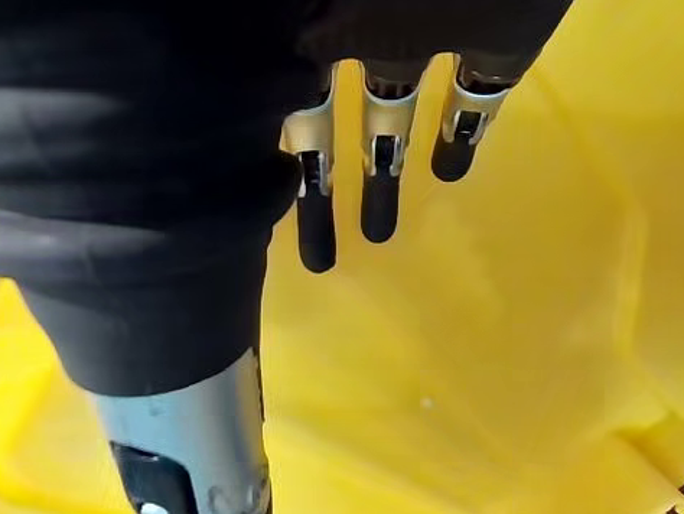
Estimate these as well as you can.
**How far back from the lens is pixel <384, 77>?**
0.109 m.

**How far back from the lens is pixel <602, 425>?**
0.233 m.

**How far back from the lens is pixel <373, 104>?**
0.125 m.

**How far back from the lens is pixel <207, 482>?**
0.070 m.

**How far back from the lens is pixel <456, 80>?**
0.117 m.

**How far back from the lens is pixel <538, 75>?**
0.170 m.

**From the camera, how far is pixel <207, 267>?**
0.056 m.

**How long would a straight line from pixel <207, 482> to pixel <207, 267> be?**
0.039 m.

